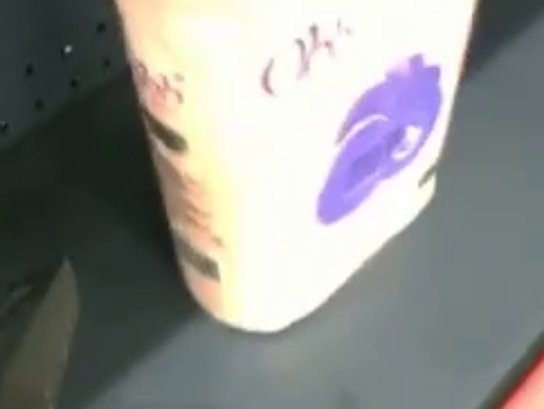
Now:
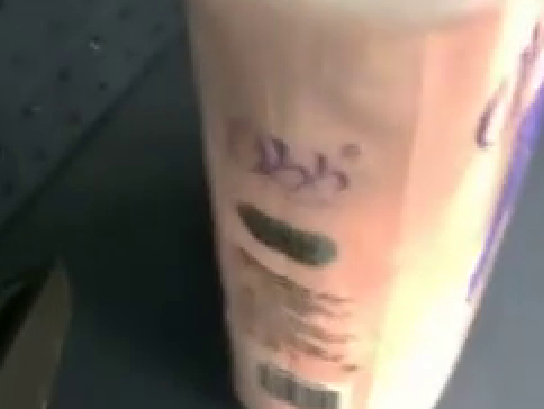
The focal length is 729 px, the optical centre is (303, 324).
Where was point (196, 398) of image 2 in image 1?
[150, 259]
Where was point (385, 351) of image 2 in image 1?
[238, 235]
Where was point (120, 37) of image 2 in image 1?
out of view
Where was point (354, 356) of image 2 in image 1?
[214, 229]
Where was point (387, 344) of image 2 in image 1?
[238, 230]
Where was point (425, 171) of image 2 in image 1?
[235, 104]
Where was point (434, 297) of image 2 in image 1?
[271, 203]
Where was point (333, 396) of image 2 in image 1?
[214, 264]
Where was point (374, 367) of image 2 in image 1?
[232, 246]
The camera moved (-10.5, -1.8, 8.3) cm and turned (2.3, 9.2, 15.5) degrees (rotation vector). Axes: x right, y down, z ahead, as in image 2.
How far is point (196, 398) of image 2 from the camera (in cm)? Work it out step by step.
Match in image 1: (150, 259)
Lens distortion: small
Corrected for the turn = (150, 259) rotated by (-2.3, -9.2, -15.5) degrees = (16, 347)
Parallax in x = 16 - 196 = -180 px
Pixels from centre = 16 - 303 = -287 px
Depth = (focal length * move right - pixels from centre * move ahead) / parallax = (729 * (-10.5) - (-287) * 8.3) / (-180) = (-7654.5 - (-2382.1)) / (-180) = -5272.4 / (-180) = 29.3 cm
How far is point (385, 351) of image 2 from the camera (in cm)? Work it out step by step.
Match in image 1: (238, 235)
Lens distortion: small
Corrected for the turn = (238, 235) rotated by (-2.3, -9.2, -15.5) degrees = (101, 299)
Parallax in x = 101 - 385 = -284 px
Pixels from centre = 101 - 303 = -202 px
Depth = (focal length * move right - pixels from centre * move ahead) / parallax = (729 * (-10.5) - (-202) * 8.3) / (-284) = (-7654.5 - (-1676.6)) / (-284) = -5977.9 / (-284) = 21.0 cm
